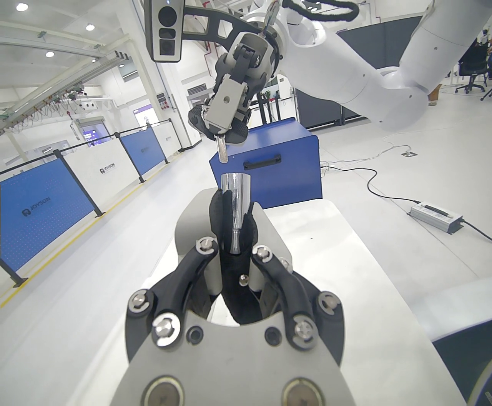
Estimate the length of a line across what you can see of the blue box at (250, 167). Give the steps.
True span ≈ 40.1 cm
Edge pixels: (214, 175), (318, 155)
Span in the image = √((318 − 214)² + (175 − 155)²) = 106 px
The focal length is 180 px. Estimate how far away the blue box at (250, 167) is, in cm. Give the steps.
Depth = focal length × true span / span in the image = 180 × 40.1 / 106 = 68.1 cm
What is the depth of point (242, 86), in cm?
16.0
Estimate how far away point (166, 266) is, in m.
0.586
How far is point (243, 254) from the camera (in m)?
0.108
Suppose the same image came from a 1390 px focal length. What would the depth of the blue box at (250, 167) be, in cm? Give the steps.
Depth = focal length × true span / span in the image = 1390 × 40.1 / 106 = 525.8 cm
